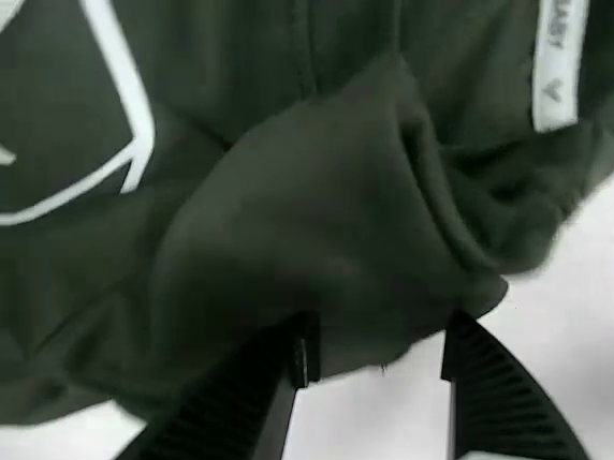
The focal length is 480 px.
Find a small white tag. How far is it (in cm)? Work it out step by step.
Location: (561, 31)
Opposite edges: (535, 63), (580, 67)
Size in the image = √((580 - 535)² + (67 - 63)²) = 45 px
Actual size ≈ 1.1 cm
Depth = focal length · actual size / size in the image = 480 · 1.1 / 45 = 11.7 cm
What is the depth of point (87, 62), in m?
0.12
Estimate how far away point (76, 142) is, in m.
0.13
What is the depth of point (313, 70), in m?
0.13
